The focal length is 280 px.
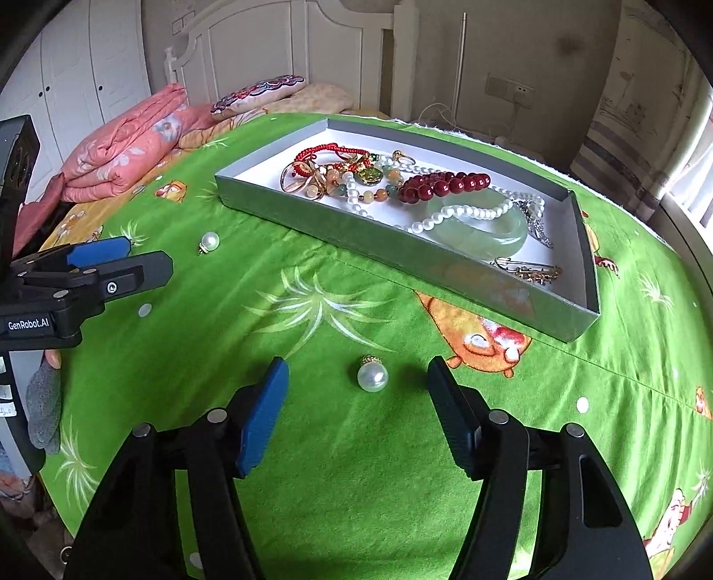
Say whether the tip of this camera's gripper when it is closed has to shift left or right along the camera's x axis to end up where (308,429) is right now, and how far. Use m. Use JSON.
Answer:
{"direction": "left", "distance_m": 0.023}

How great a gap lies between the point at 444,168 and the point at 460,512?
0.29m

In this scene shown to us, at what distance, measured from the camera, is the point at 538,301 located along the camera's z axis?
0.12 m

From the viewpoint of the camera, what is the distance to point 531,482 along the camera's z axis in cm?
8.7

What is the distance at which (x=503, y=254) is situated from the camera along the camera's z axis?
164 mm

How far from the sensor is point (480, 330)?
0.460ft

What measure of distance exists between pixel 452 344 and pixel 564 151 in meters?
1.07

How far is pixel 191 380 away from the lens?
120mm

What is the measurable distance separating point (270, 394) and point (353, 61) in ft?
3.79

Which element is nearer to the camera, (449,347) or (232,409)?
(232,409)

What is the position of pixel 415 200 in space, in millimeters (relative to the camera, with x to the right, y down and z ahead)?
(42, -70, 191)

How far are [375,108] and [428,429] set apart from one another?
1.12 meters

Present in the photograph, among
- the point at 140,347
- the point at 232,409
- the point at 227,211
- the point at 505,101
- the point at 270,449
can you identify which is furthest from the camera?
the point at 505,101

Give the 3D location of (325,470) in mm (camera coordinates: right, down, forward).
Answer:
(-14, 73, 98)

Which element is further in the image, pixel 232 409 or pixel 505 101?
pixel 505 101

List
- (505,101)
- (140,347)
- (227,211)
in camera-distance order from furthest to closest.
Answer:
(505,101) → (227,211) → (140,347)

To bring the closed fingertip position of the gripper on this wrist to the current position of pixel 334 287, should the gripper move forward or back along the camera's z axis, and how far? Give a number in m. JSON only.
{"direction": "forward", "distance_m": 0.029}

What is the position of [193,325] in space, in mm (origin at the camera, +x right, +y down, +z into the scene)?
(-98, 18, 141)

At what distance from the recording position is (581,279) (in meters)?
0.14

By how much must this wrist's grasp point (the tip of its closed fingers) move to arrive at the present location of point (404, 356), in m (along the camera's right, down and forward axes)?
(0.021, -0.006, 0.003)

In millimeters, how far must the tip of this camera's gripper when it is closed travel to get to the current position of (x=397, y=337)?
26

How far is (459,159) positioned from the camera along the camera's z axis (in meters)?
0.25

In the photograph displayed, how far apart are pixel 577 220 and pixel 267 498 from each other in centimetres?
28.1

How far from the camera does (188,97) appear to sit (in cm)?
112.1

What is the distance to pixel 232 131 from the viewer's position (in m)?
0.36

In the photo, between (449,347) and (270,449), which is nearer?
(270,449)

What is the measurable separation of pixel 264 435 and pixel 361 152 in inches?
9.25
